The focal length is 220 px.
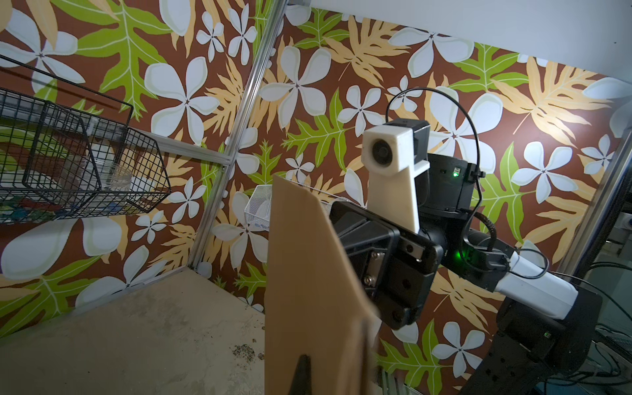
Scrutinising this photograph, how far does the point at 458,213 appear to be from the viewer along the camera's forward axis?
9.47 inches

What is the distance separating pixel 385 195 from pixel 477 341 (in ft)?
2.19

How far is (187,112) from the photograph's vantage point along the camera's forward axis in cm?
57.6

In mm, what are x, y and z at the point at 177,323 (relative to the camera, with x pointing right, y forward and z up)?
(-333, 538, -292)

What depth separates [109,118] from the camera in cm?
41.9

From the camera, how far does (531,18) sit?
584 mm

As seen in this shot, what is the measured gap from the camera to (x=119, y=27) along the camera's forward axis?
38.4 cm

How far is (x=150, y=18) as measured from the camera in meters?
0.42

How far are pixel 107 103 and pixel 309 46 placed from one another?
22.34 inches

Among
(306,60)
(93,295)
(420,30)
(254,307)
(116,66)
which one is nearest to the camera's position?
(116,66)

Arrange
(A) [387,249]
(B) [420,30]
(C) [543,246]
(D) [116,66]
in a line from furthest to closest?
1. (B) [420,30]
2. (C) [543,246]
3. (D) [116,66]
4. (A) [387,249]

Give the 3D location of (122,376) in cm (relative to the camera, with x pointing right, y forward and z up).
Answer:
(-33.4, 38.3, -29.5)

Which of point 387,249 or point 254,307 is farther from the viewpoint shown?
point 254,307

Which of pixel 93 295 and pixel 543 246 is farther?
pixel 543 246

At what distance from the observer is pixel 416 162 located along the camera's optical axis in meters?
0.19

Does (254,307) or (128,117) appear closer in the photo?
(128,117)

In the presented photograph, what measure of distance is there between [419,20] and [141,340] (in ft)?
3.39

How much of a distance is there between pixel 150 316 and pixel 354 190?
0.61 meters

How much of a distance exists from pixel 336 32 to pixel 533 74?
54.9 centimetres

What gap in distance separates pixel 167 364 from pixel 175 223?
364mm

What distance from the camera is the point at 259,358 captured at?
54.0 centimetres

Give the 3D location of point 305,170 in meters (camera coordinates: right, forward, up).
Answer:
(-0.028, 0.725, 0.076)

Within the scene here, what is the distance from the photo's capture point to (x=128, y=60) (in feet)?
1.36
